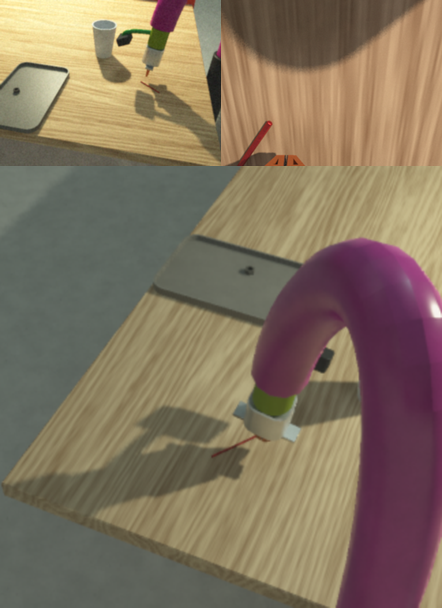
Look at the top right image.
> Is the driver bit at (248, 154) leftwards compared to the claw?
yes
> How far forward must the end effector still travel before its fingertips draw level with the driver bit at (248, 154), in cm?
Estimated 1.5 cm.
